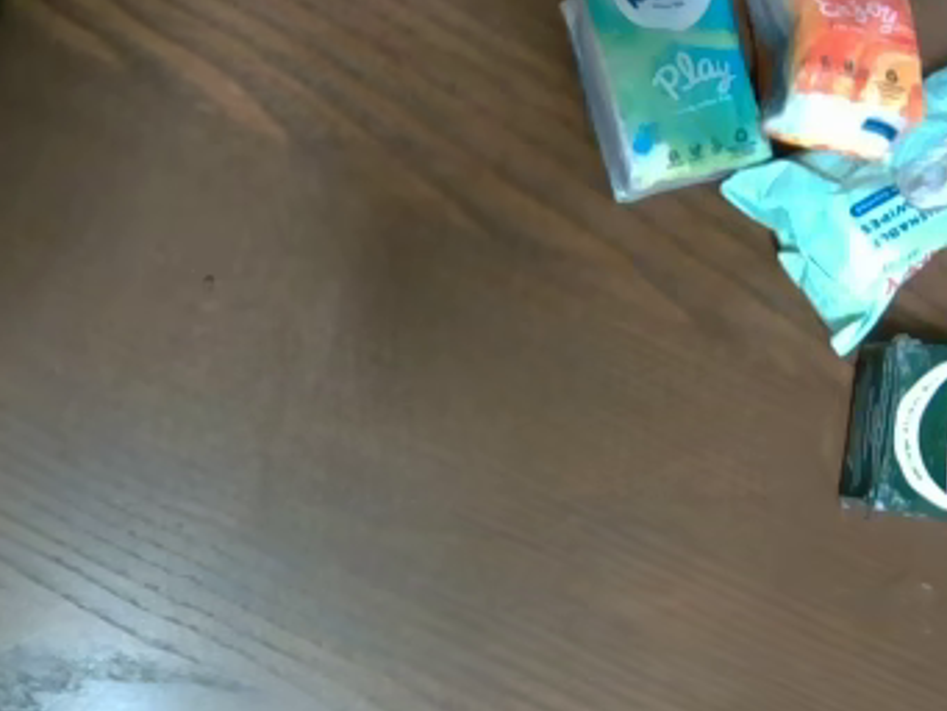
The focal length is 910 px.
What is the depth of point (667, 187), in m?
0.311
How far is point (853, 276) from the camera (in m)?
0.308
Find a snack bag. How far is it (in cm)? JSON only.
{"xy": [834, 23], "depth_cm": 28.8}
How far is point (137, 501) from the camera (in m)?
0.311
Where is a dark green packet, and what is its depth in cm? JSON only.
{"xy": [945, 409], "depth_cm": 32.2}
